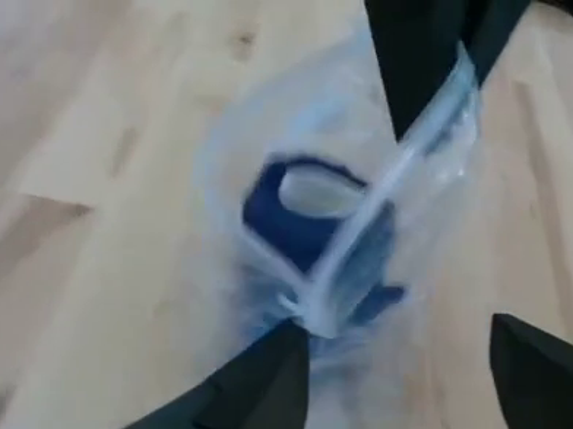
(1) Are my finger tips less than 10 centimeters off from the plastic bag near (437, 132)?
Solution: yep
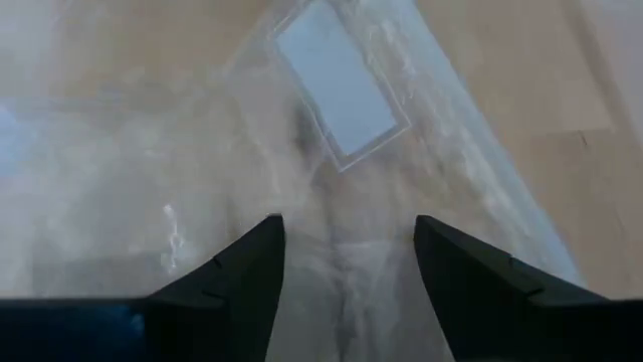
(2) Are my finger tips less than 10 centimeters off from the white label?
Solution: yep
